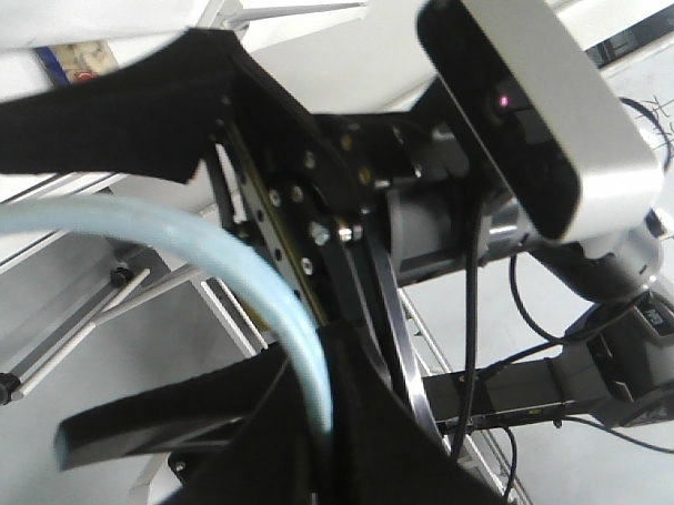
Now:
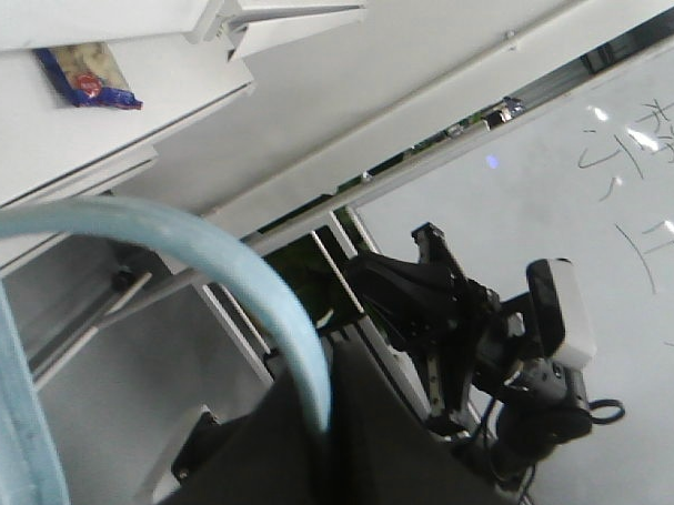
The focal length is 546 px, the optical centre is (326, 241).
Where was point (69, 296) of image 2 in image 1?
[67, 293]
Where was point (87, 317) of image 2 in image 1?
[84, 314]
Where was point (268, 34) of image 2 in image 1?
[269, 32]
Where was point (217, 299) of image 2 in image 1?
[215, 295]
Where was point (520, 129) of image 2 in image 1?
hidden
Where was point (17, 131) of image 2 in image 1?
hidden
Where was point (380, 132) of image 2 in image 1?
hidden
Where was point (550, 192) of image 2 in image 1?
hidden
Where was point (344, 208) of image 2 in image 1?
hidden
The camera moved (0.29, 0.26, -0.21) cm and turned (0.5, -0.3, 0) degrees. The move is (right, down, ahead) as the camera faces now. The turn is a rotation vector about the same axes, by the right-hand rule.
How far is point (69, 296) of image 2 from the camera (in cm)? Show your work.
Match in image 1: (67, 293)
Lens distortion: small
Corrected for the turn = (67, 293) rotated by (-0.5, 0.3, 0) degrees = (70, 298)
Shift in y = 298 - 296 = 2 px, too small to triangulate
Depth by eye: about 143.1 cm
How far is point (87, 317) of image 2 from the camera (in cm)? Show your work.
Match in image 1: (84, 314)
Lens distortion: small
Corrected for the turn = (84, 314) rotated by (-0.5, 0.3, 0) degrees = (87, 319)
Shift in y = 319 - 317 = 2 px, too small to triangulate
Depth by eye: about 145.3 cm
